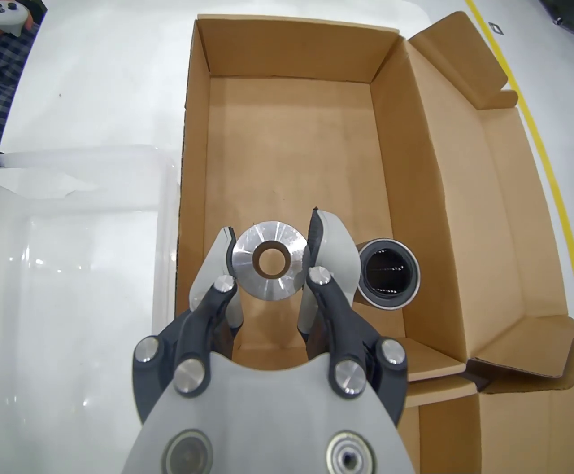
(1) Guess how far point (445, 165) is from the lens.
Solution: 18.8 centimetres.
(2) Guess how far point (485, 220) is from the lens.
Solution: 21.1 centimetres.
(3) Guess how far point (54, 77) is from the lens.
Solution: 24.3 centimetres.
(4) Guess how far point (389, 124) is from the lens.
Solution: 23.9 centimetres.
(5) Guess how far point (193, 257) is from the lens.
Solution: 17.6 centimetres.
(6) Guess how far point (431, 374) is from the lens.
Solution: 14.6 centimetres.
